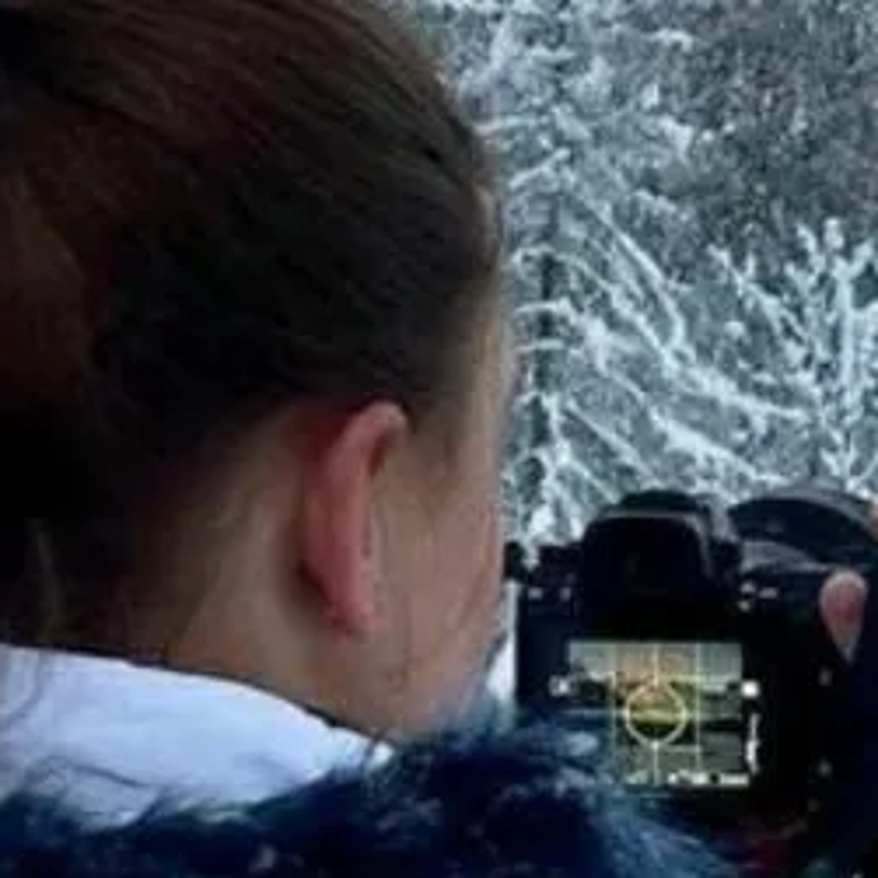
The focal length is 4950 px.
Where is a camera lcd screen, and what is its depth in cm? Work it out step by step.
Position in the image: (669, 711)
Edges: (568, 666), (757, 750)
Apparent size = √((757 - 568)² + (750 - 666)²) = 207 px
Physical size ≈ 6.4 cm
Distance = focal length × physical size / apparent size = 4950 × 6.4 / 207 = 153.0 cm
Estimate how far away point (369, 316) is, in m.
1.205
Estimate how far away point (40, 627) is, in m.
1.188
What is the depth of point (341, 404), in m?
1.202
